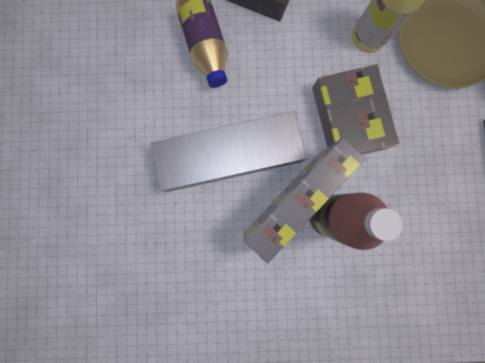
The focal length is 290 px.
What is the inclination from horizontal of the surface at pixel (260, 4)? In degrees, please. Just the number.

90

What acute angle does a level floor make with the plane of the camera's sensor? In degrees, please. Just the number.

4

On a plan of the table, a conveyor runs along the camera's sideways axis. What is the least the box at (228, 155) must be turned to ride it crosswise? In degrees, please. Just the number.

80

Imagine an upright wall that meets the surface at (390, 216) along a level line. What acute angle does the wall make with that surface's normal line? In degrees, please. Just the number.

0

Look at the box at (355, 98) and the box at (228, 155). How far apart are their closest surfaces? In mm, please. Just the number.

45

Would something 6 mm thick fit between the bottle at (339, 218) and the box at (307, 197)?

Yep

